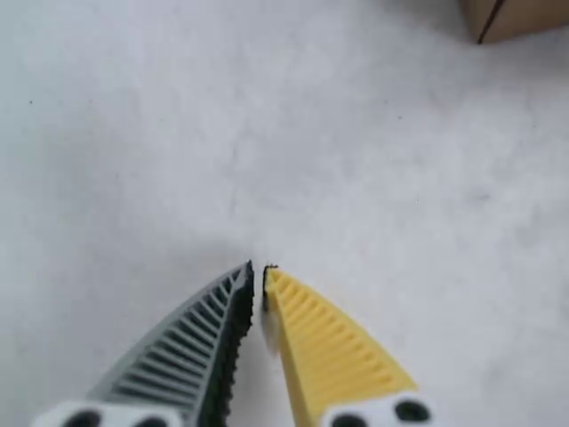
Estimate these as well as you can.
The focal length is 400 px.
Input: I'd like to know which is nearer the camera: pixel (421, 182) or pixel (43, 25).
Output: pixel (421, 182)
Input: Say the depth of pixel (412, 318). Use cm. Number only.
Output: 13.1
Input: Tell me the distance from the viewpoint to pixel (173, 286). Use cm. Number only.
Output: 14.6
Input: At what distance from the camera does pixel (221, 380) appear, in cm? Number only.
Output: 9.0
Input: I want to know how far pixel (88, 277) is from the camera. Use cm. Number only.
Output: 15.2
Input: What depth would a depth sensor at the camera report for pixel (492, 310), in cm? Number only.
Output: 12.8
Input: I'd like to know the distance between pixel (173, 286) and pixel (492, 310). Use cm. Number only.
Output: 10.8
